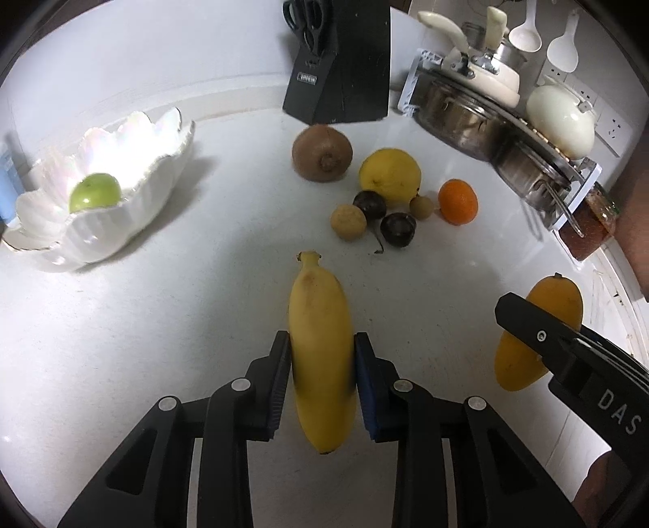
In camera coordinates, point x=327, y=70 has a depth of 24.3 cm.
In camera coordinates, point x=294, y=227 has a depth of 19.0 cm.
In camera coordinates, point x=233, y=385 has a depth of 7.5 cm.
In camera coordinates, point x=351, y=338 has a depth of 11.0 cm.
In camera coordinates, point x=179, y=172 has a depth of 16.1 cm.
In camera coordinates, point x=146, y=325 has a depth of 12.5 cm.
